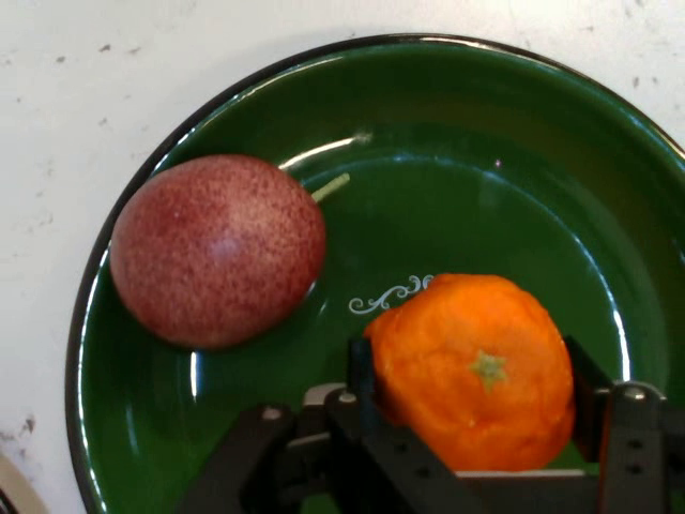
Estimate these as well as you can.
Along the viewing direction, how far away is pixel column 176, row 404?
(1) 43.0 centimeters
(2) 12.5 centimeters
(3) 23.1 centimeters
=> (3) 23.1 centimeters
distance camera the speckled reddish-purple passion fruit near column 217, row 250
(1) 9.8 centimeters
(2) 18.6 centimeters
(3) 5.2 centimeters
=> (2) 18.6 centimeters
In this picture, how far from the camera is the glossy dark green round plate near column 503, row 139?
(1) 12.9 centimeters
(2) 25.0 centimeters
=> (2) 25.0 centimeters
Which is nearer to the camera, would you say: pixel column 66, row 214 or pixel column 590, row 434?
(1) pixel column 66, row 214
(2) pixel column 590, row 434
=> (2) pixel column 590, row 434
